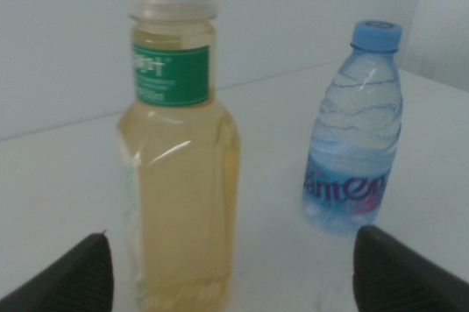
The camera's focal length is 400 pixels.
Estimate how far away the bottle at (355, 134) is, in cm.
30.6
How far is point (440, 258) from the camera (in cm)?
30.5
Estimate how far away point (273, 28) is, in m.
0.612
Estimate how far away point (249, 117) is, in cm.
50.3
